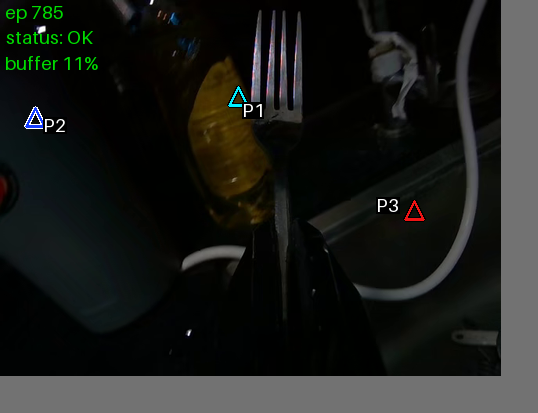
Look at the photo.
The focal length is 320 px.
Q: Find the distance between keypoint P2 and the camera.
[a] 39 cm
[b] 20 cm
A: b
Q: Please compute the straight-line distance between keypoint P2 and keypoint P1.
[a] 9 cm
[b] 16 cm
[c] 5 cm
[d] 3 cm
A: b
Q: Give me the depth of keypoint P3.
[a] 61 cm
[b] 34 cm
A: b
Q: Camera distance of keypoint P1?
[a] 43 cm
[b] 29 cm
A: b
